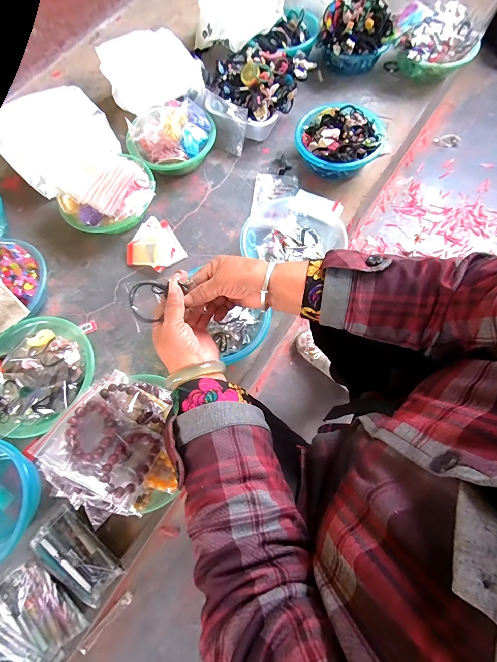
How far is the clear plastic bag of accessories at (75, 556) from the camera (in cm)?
52.0
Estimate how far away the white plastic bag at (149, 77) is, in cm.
87.9
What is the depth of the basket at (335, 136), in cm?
78.2
